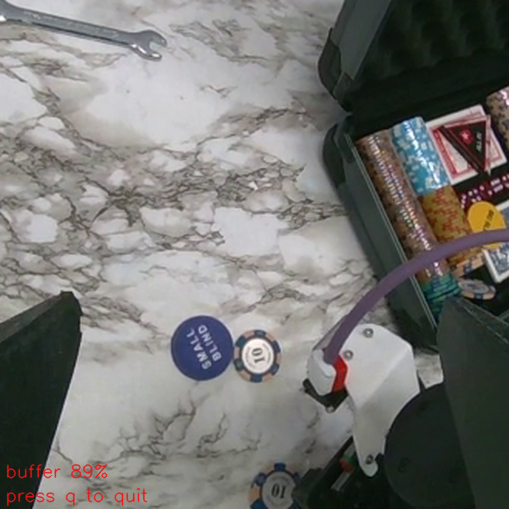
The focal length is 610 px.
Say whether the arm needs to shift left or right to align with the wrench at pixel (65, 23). left
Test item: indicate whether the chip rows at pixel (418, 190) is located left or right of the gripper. right
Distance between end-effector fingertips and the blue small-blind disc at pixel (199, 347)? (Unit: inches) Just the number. 12.2
